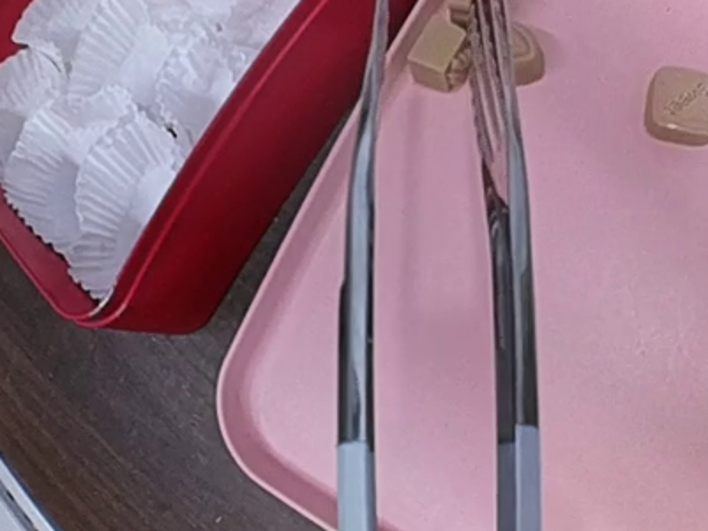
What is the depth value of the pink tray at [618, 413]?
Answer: ~17.9cm.
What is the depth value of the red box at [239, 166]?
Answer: ~19.8cm.
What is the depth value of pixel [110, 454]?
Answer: ~24.7cm.
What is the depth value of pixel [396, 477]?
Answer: ~20.2cm.
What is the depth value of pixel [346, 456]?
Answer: ~8.6cm.
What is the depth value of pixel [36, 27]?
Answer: ~27.1cm.
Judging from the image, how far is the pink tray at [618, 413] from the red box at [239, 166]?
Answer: ~15.1cm.
